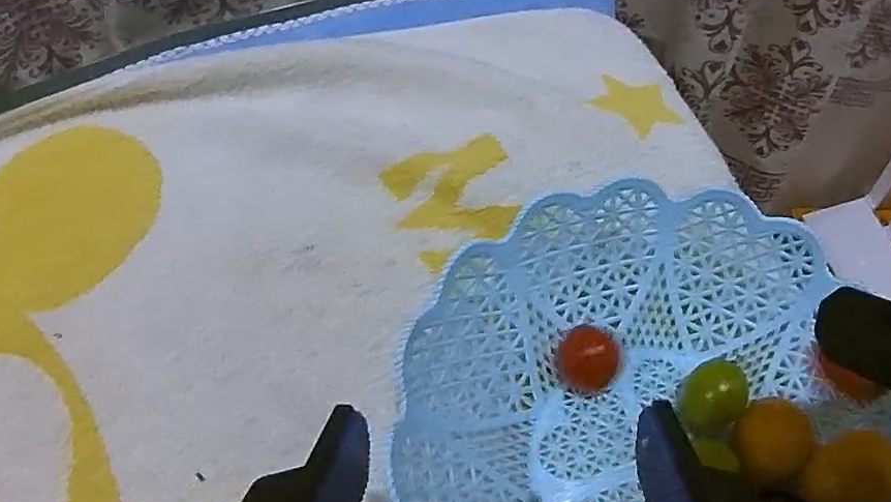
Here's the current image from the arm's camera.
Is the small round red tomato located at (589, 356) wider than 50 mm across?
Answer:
No
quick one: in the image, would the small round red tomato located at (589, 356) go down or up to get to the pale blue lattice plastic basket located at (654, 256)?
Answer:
up
